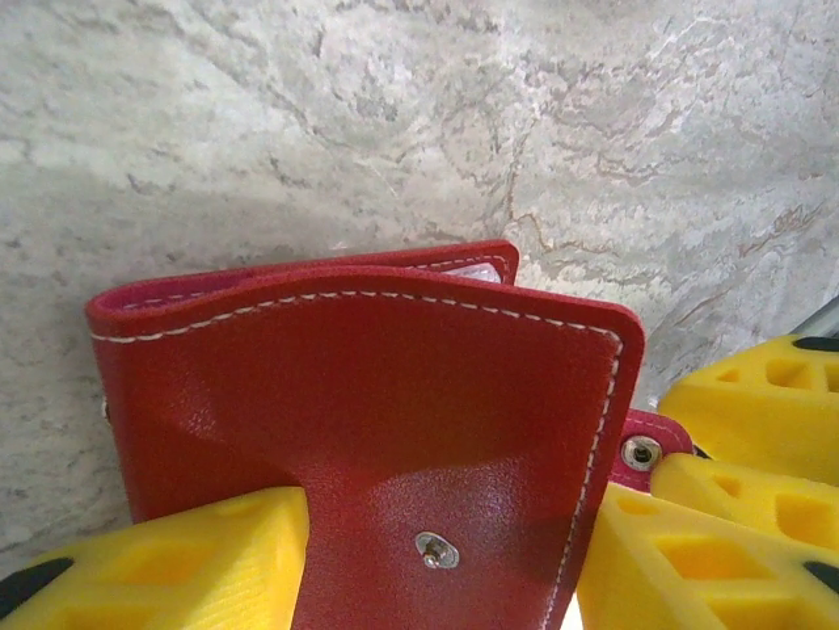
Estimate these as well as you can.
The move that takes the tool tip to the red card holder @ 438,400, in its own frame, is 0.1 cm to the right, 2.9 cm up and 0.7 cm back.
